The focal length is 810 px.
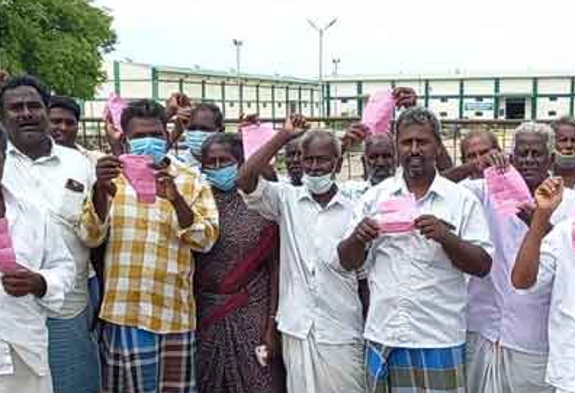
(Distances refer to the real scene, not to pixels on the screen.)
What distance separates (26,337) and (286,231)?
1473 mm

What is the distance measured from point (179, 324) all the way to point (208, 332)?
0.40m

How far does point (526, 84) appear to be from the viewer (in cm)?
5371

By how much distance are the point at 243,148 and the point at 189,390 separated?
1.37m

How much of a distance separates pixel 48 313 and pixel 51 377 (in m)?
0.34

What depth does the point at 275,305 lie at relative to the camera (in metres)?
4.66

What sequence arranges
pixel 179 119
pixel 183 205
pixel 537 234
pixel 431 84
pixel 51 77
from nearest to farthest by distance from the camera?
pixel 537 234
pixel 183 205
pixel 179 119
pixel 51 77
pixel 431 84

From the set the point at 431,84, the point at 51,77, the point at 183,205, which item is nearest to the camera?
the point at 183,205

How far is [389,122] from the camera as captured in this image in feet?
15.1

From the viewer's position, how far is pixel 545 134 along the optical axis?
13.2 ft

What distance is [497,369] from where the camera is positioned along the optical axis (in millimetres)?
4016

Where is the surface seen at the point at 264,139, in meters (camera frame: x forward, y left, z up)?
(4.39, 0.12, 0.30)

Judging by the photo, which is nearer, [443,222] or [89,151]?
[443,222]

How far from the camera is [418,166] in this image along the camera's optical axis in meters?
3.85

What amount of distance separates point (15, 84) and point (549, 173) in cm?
280

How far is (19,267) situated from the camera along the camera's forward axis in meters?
3.58

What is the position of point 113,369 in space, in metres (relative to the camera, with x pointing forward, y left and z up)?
(4.27, 0.92, -0.91)

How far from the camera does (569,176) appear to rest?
4321 millimetres

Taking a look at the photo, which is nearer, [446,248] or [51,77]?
[446,248]

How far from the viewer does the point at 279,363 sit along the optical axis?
15.5 ft

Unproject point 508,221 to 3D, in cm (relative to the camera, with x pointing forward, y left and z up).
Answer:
(410, -114, -13)

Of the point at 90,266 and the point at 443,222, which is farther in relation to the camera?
the point at 90,266

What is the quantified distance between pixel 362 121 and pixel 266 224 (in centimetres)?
79
